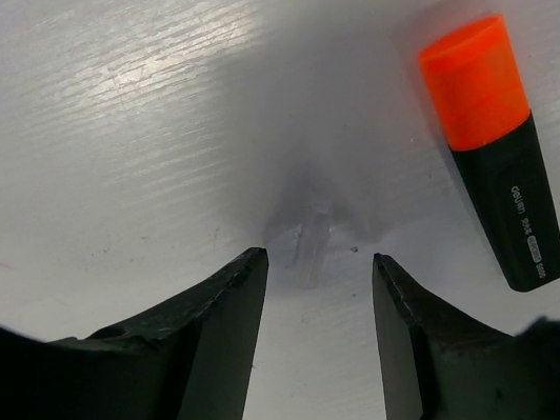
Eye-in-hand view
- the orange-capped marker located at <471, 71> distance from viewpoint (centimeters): 11.9
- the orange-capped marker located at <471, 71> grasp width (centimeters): 2.6
